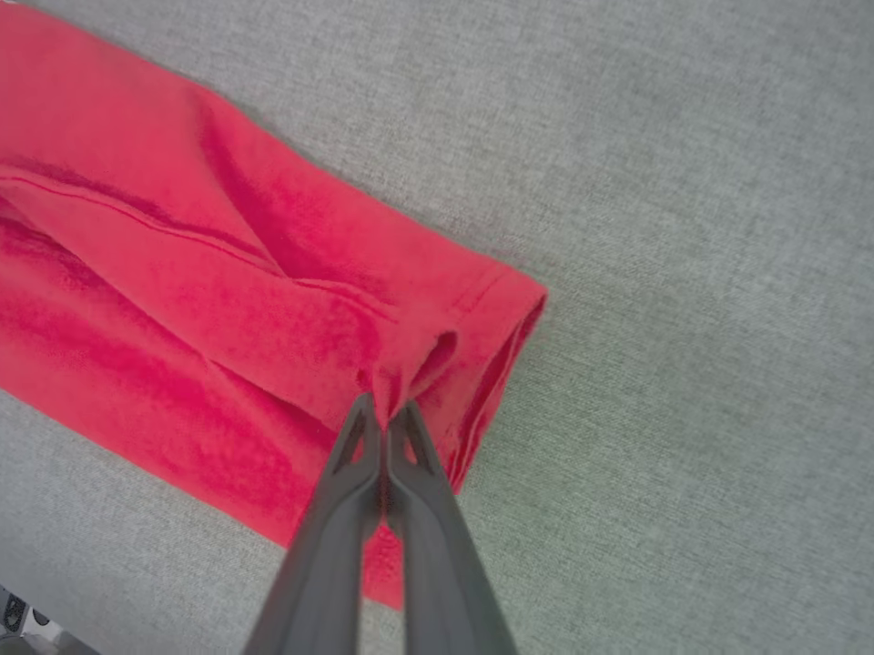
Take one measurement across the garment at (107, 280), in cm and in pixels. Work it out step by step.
Actual size ≈ 13.9 cm
Edges: (38, 408), (212, 91)
Size in pixels = √((212 - 38)² + (408 - 91)²) = 362 px
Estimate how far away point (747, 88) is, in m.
0.135
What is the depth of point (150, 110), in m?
0.155
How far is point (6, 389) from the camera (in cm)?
18.2
